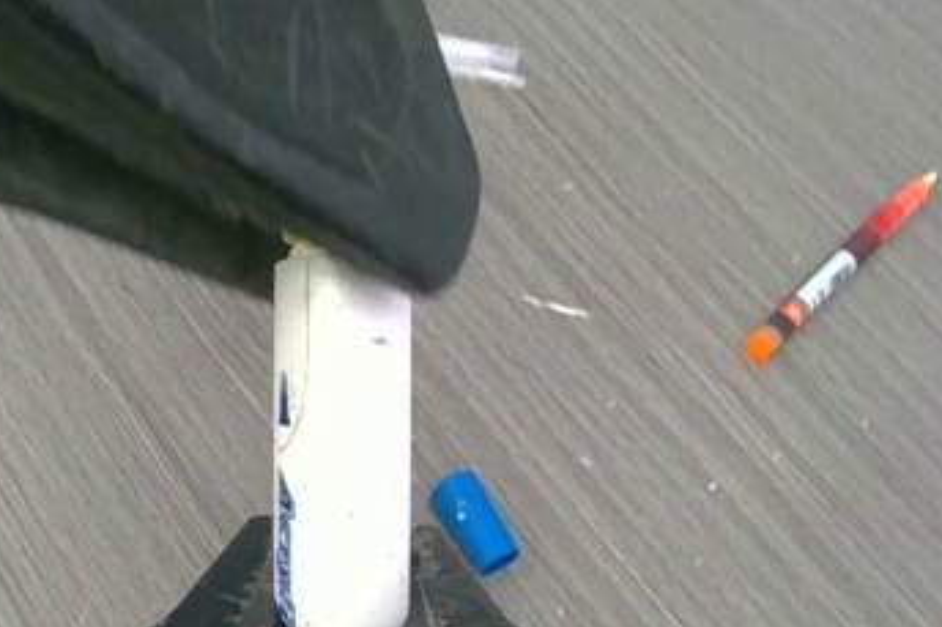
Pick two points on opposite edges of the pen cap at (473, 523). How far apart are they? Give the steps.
Real span: about 3.2 cm
Edges: (447, 480), (501, 569)
Apparent span = sqrt((501 - 447)^2 + (569 - 480)^2) = 104 px
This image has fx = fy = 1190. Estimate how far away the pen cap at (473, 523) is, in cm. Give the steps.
Depth = focal length * real span / apparent span = 1190 * 3.2 / 104 = 36.6 cm
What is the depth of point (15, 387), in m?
0.395
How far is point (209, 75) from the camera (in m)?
0.084
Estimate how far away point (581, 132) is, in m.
0.466
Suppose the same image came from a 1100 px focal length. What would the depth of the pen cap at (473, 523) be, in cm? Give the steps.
Depth = focal length * real span / apparent span = 1100 * 3.2 / 104 = 33.8 cm
